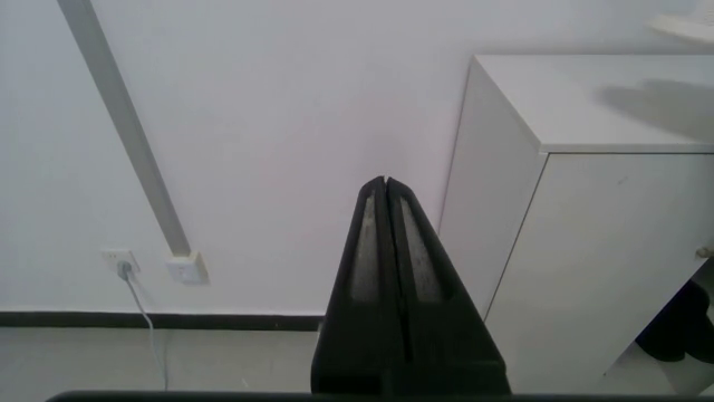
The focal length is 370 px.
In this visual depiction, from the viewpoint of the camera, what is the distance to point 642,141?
0.347 meters

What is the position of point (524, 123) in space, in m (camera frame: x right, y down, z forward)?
(0.180, -0.087, 0.387)

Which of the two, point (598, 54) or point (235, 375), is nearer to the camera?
point (598, 54)

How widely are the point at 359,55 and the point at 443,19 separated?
0.139 meters

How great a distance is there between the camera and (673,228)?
42.0 cm

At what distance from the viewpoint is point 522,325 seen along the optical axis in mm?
545

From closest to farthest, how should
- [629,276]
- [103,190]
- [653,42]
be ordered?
1. [629,276]
2. [653,42]
3. [103,190]

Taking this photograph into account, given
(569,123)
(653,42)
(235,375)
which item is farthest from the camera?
(235,375)

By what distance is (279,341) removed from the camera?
1064 mm

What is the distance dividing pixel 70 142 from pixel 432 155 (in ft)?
2.292

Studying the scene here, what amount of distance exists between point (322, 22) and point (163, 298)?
850 millimetres

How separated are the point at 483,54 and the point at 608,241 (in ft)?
1.108

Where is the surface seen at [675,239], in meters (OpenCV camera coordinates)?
(0.382, 0.041, 0.433)

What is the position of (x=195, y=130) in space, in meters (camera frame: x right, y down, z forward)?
(-0.296, -0.140, 0.680)

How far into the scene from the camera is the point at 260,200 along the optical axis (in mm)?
783

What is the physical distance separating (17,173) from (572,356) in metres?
1.127

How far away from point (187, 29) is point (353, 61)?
0.264 m

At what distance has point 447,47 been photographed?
1.914ft

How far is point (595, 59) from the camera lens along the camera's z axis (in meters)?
0.539

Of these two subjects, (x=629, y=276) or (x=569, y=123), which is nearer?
(x=569, y=123)

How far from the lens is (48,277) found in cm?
96.8

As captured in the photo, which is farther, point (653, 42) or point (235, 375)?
point (235, 375)

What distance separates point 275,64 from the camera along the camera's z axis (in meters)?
0.603
